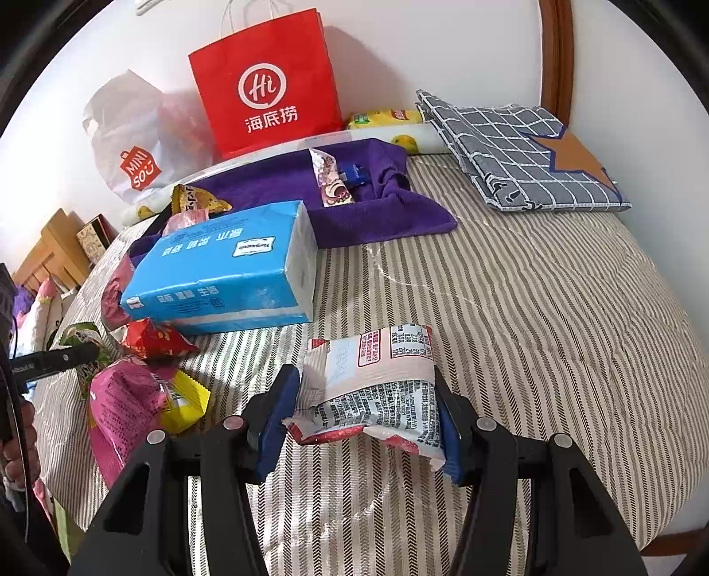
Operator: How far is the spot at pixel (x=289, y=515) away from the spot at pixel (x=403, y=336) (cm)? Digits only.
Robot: 11.2
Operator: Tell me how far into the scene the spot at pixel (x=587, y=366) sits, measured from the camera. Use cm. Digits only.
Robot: 13.4
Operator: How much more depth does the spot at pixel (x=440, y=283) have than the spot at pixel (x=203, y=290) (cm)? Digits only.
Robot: 4.5
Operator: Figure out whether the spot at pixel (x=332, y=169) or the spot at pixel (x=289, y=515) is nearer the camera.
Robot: spot at pixel (x=289, y=515)
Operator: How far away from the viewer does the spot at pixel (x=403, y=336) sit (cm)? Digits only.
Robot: 11.0
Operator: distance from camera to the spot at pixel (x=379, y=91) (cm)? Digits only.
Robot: 41.8
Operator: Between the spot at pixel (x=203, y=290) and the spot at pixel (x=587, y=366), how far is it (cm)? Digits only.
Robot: 26.0
